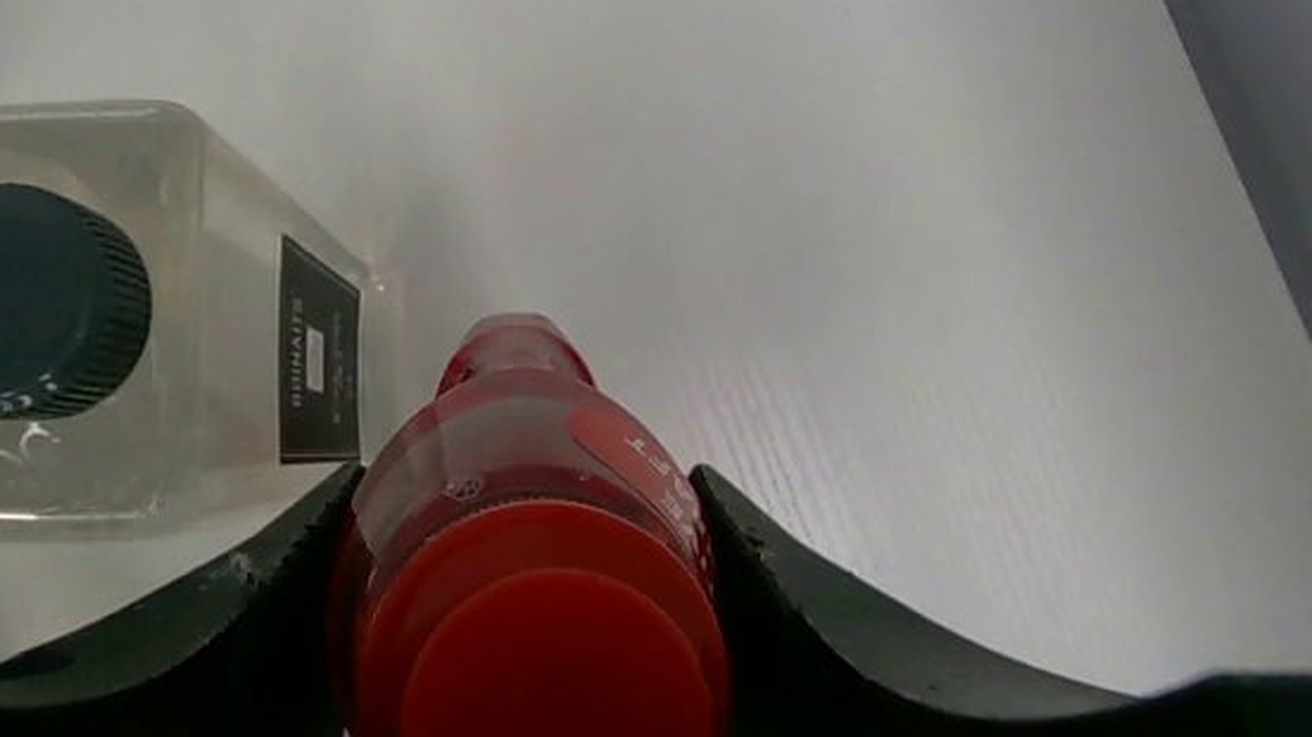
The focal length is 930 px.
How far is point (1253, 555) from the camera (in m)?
0.30
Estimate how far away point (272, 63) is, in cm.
32.1
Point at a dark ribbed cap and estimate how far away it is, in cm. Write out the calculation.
Position in the image: (15, 288)
Edges: (19, 184), (19, 417)
Span in the image = 417 - 184 = 233 px
True span: about 3.4 cm
Distance = focal length * true span / span in the image = 930 * 3.4 / 233 = 13.6 cm
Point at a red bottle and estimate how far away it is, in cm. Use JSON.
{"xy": [533, 678], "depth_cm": 7.7}
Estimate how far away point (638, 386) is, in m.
0.31
